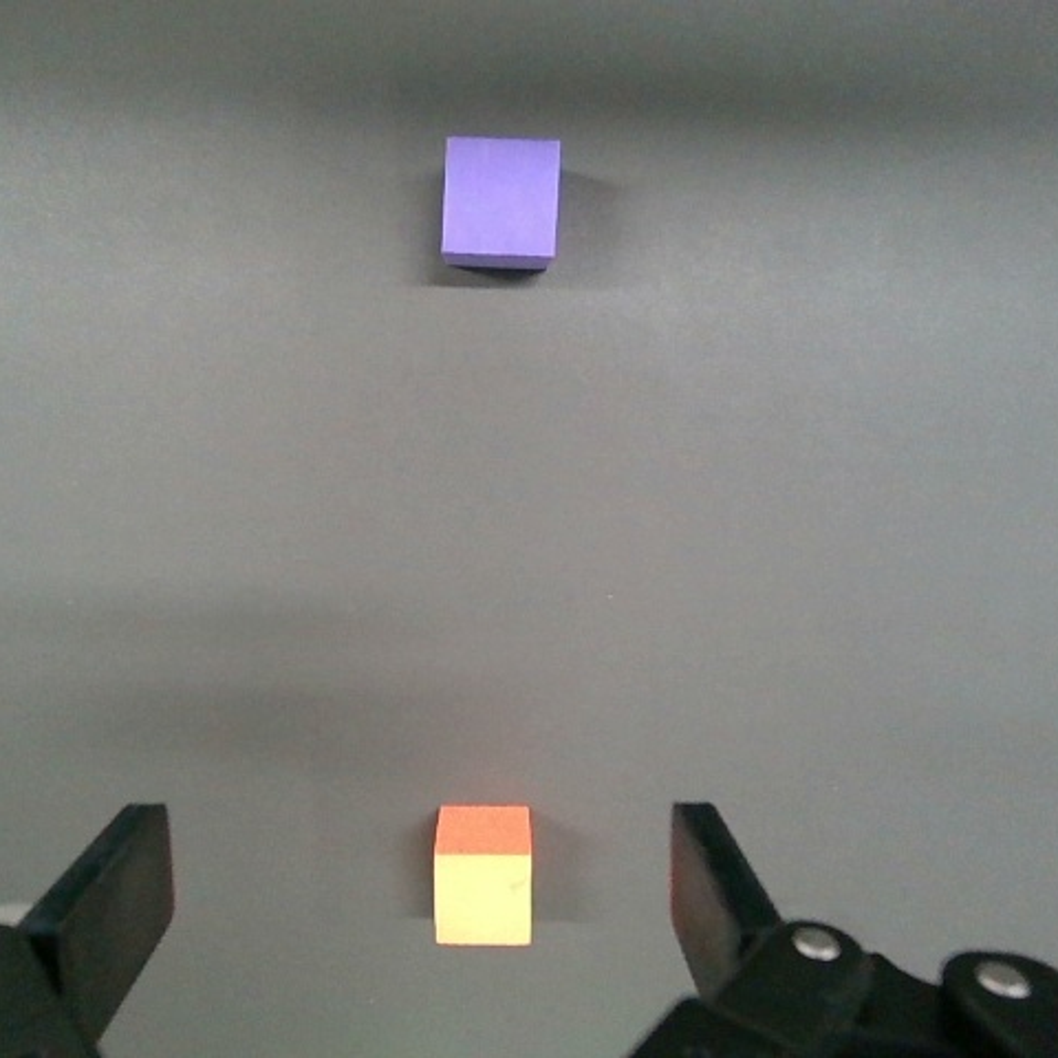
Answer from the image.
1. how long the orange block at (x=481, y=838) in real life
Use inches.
3.3 in.
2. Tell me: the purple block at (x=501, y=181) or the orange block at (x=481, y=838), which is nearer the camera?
It looks like the purple block is nearer.
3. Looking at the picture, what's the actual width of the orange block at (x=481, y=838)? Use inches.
Looks like 2.3 in.
